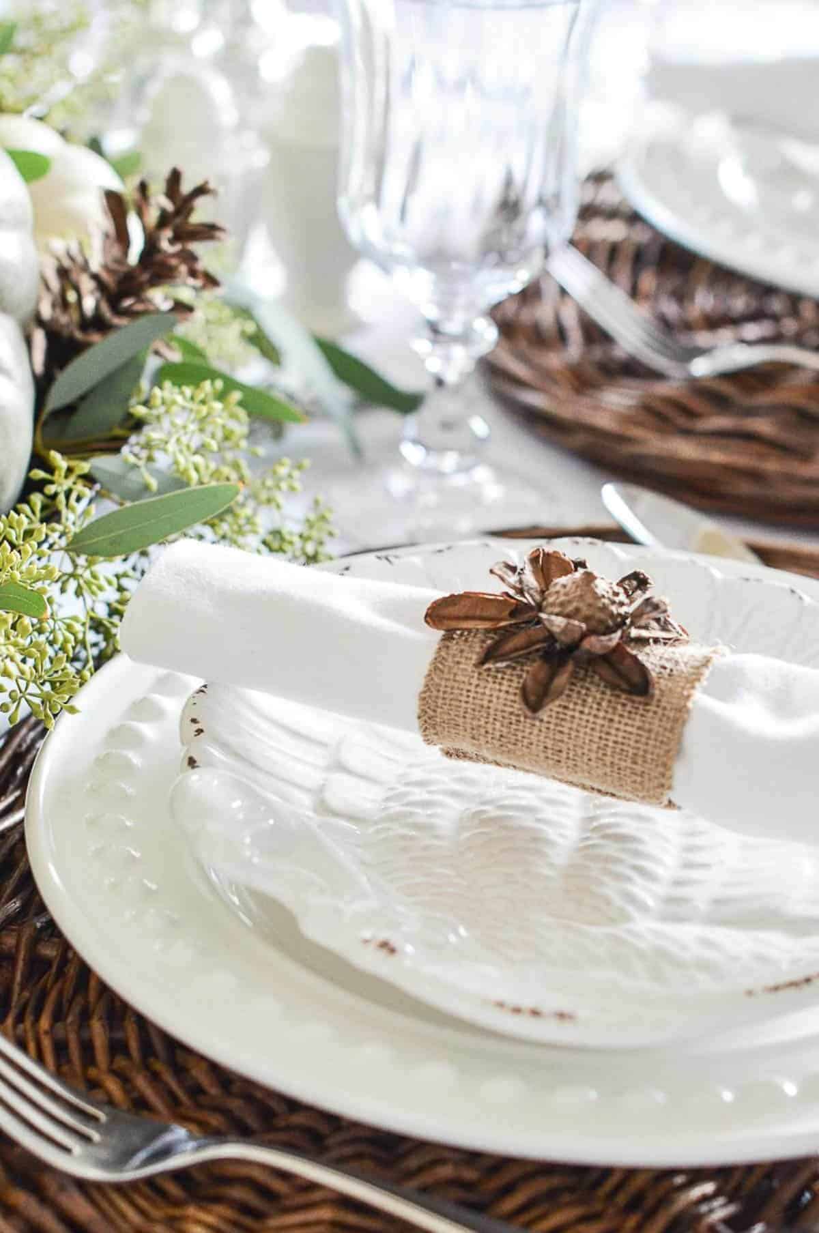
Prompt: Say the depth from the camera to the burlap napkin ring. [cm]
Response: 40.2cm.

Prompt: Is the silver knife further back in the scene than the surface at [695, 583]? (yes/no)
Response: Yes.

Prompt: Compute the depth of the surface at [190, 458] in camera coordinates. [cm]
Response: 52.4cm.

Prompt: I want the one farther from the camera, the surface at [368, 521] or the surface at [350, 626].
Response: The surface at [368, 521].

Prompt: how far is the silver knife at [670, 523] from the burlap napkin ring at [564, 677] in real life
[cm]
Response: 19.2cm.

